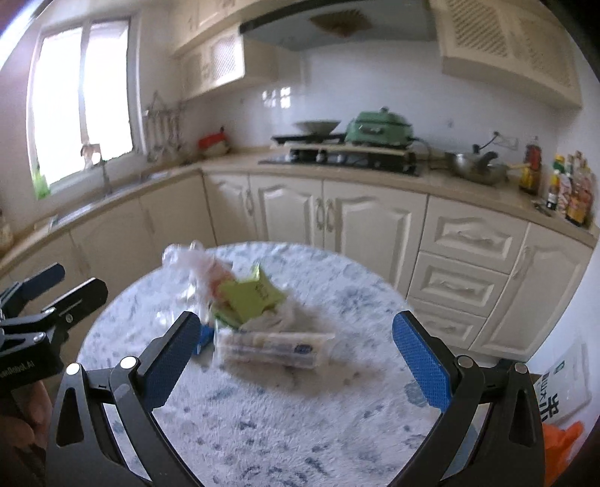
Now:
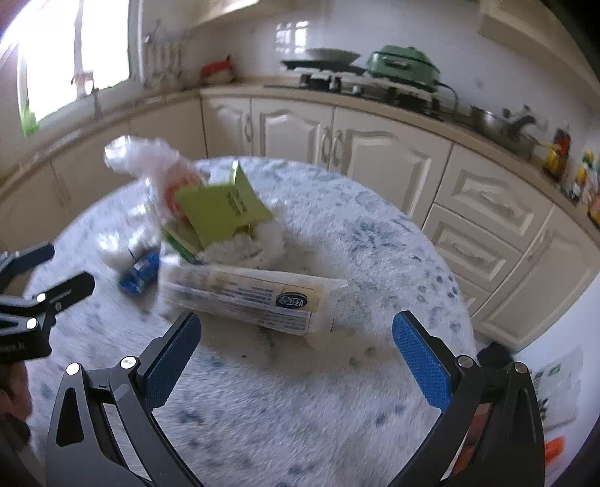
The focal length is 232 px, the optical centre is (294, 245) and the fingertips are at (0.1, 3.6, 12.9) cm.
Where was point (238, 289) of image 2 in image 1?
[272, 345]
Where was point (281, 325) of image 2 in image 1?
[298, 363]
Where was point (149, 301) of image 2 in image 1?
[206, 358]
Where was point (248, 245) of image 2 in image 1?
[272, 317]
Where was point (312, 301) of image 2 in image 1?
[315, 348]
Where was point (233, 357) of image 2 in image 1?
[271, 387]
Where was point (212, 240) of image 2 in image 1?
[249, 316]
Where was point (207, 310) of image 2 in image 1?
[251, 360]
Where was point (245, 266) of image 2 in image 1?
[273, 331]
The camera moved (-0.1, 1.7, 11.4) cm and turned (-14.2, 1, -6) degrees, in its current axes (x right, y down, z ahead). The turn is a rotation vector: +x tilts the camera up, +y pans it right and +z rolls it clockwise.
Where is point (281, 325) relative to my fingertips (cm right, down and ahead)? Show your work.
Same point in image 1: (298, 363)
Lens distortion: too large to triangulate
Depth ≈ 15.3 cm
Right of the camera ≈ -0.9 cm
Down from the camera ≈ 5.5 cm
Offset = (right, down, depth) - fingertips = (-0.9, 5.5, 15.3) - (0.1, 3.6, 12.9) = (-1.0, 1.9, 2.4) cm
Between the fingers? no
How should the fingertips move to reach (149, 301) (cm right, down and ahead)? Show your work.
Same point in image 1: (206, 358)
Lens distortion: too large to triangulate
Depth ≈ 17.7 cm
Right of the camera ≈ -13.3 cm
Down from the camera ≈ 5.1 cm
Offset = (right, down, depth) - fingertips = (-13.3, 5.1, 17.7) - (0.1, 3.6, 12.9) = (-13.4, 1.5, 4.8) cm
Between the fingers? no
